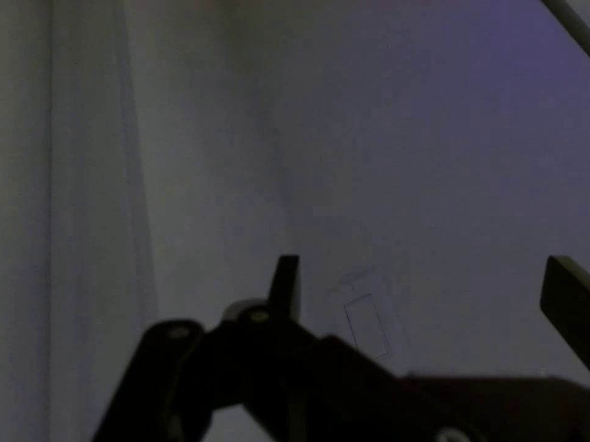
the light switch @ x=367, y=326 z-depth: 46.9 cm
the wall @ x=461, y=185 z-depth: 45.0 cm
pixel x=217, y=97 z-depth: 55.0 cm
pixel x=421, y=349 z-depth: 43.1 cm
